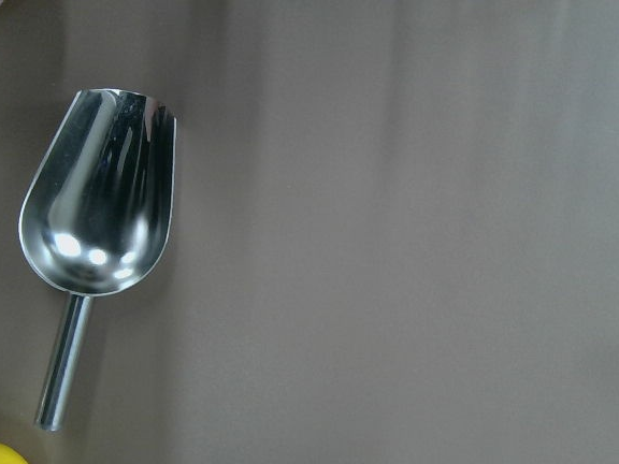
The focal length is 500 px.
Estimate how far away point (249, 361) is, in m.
0.395
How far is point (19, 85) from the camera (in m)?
0.358
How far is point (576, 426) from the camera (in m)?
0.420
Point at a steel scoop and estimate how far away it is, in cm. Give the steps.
Pixel: (96, 212)
Edge pixels: (19, 224), (135, 282)
Size in the image = √((135 − 19)² + (282 − 224)²) = 130 px
Physical size ≈ 8.4 cm
Depth = focal length × physical size ÷ size in the image = 500 × 8.4 ÷ 130 = 32.3 cm
